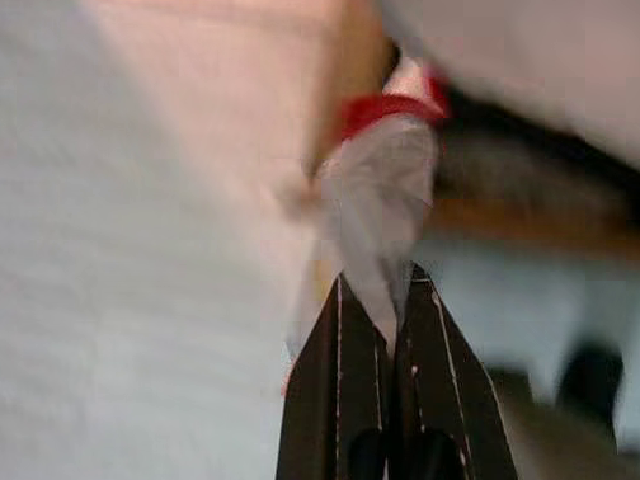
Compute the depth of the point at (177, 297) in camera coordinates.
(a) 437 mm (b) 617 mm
b
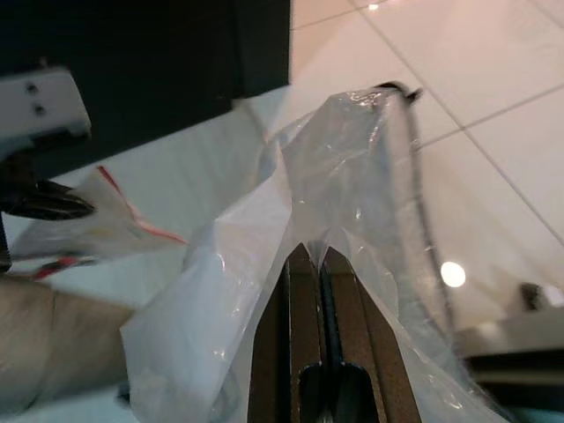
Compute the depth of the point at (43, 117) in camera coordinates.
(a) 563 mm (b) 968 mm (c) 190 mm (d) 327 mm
c
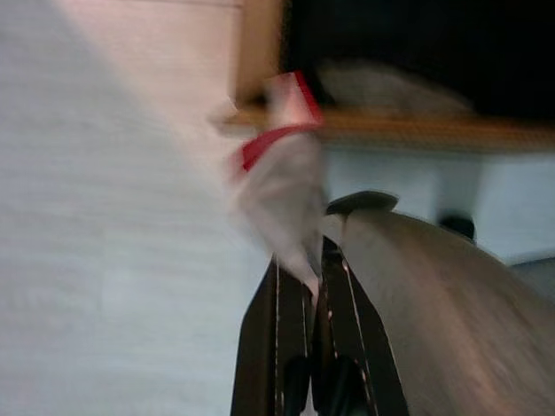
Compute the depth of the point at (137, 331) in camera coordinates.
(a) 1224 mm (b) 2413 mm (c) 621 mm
c
